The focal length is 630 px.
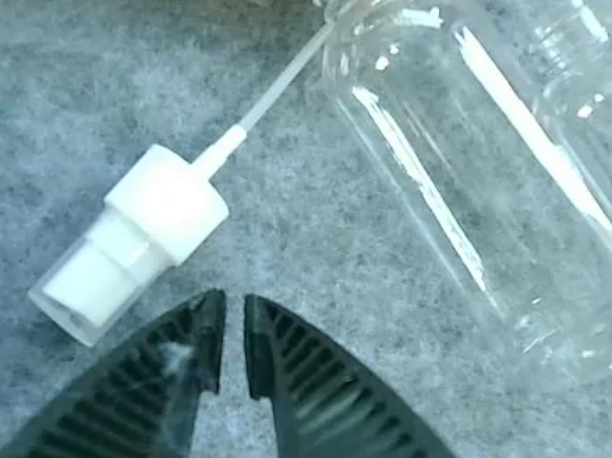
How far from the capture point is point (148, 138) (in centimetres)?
14.3

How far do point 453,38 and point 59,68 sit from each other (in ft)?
0.340

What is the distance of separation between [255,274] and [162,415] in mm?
57

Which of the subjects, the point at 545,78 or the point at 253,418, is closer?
the point at 253,418

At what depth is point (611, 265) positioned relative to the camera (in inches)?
6.82

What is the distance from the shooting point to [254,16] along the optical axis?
0.156m

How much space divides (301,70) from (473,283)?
6.9 cm

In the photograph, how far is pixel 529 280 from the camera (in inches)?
6.50

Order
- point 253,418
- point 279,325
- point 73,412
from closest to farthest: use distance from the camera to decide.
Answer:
point 73,412
point 279,325
point 253,418

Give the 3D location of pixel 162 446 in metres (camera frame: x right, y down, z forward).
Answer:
(-0.020, 0.030, 0.087)

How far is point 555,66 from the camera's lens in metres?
0.179

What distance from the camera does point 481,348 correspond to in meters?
0.159

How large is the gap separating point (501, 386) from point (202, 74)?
105 mm

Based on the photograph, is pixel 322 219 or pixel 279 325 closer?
pixel 279 325

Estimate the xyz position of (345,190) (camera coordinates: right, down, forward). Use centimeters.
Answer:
(1.0, -1.0, 15.5)

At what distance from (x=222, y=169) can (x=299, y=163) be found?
1.9 centimetres

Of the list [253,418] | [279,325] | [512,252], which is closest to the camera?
[279,325]

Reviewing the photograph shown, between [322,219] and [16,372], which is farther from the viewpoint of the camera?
[322,219]

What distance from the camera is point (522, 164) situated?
6.71 inches

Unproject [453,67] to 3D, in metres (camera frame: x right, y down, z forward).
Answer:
(0.040, -0.044, 0.170)

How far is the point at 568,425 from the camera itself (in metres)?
0.161

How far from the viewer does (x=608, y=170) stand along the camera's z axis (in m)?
0.178
